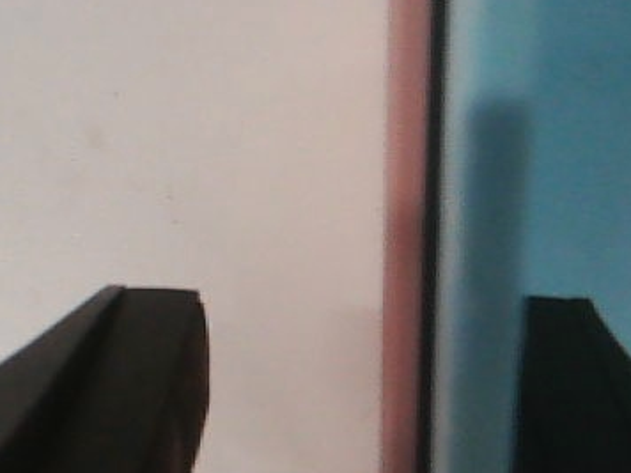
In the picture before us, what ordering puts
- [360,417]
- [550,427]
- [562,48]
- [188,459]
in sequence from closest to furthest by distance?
[550,427] < [188,459] < [562,48] < [360,417]

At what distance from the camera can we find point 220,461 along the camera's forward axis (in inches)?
8.36

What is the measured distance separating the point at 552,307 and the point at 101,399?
0.056 meters

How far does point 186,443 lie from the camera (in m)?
0.110

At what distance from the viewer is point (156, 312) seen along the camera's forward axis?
109 millimetres

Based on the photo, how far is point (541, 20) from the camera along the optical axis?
16.0cm

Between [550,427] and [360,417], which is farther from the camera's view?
[360,417]

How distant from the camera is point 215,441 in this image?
0.211 m

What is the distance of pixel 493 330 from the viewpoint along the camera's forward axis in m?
0.104

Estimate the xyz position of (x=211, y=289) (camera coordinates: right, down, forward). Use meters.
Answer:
(-0.023, 0.012, 0.195)

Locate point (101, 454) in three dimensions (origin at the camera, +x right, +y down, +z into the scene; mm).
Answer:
(-20, 21, 86)

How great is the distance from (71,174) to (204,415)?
0.293ft

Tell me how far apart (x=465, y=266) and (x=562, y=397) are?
0.019 metres

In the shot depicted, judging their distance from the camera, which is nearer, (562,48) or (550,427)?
(550,427)

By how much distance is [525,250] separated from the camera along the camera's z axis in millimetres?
174

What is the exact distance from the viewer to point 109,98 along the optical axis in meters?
0.190

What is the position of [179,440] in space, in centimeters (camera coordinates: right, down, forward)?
(-1.5, 2.3, 10.4)

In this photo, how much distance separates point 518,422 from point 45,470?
4.7 centimetres

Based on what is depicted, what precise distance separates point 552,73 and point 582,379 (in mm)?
82

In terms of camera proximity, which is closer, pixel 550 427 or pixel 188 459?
pixel 550 427

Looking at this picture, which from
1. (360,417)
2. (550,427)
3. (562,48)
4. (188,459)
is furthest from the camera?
(360,417)

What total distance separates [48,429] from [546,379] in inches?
2.02

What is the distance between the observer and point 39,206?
7.81 inches
